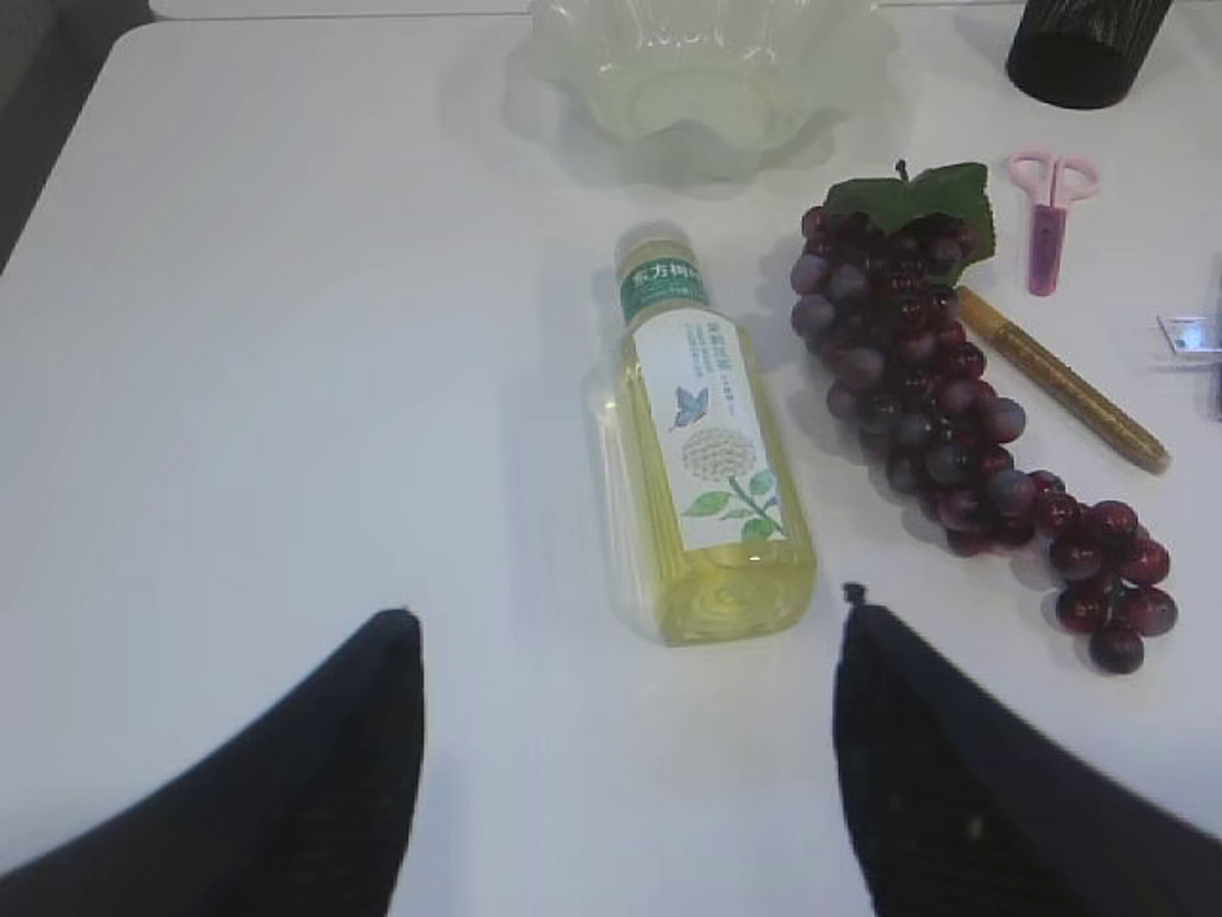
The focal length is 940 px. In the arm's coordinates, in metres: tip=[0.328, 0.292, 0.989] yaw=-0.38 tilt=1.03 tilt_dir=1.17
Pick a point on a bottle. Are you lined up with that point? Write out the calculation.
Bottle: at (728, 539)
Going straight down, the gripper lands: below the picture
Offset right in the picture ≈ 0.045 m
Offset up in the picture ≈ 0.127 m
Picture right, in the arm's axes = (cos(yaw), sin(yaw)) = (cos(-0.38), sin(-0.38)) = (0.929, -0.371)
Picture up, in the arm's axes = (-sin(yaw), cos(yaw)) = (0.371, 0.929)
Move = offset right × picture right + offset up × picture up = 0.045 × (0.929, -0.371) + 0.127 × (0.371, 0.929) = (0.089, 0.101) m
New position = tip + move = (0.328, 0.292) + (0.089, 0.101) = (0.417, 0.393) m
Length of the move = √(0.089² + 0.101²) = 0.135 m
Lined up (within 0.02 m)? 0.135 ≥ 0.02, so no
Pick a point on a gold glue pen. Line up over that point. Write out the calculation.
Gold glue pen: at (1012, 342)
Going straight down, the gripper lands: below the picture
Offset right in the picture ≈ 0.201 m
Offset up in the picture ≈ 0.272 m
Picture right, in the arm's axes = (cos(yaw), sin(yaw)) = (cos(-0.38), sin(-0.38)) = (0.929, -0.371)
Picture up, in the arm's axes = (-sin(yaw), cos(yaw)) = (0.371, 0.929)
Move = offset right × picture right + offset up × picture up = 0.201 × (0.929, -0.371) + 0.272 × (0.371, 0.929) = (0.288, 0.178) m
New position = tip + move = (0.328, 0.292) + (0.288, 0.178) = (0.616, 0.470) m
Length of the move = √(0.288² + 0.178²) = 0.339 m
Lined up before moving (within 0.02 m)? 0.339 ≥ 0.02, so no
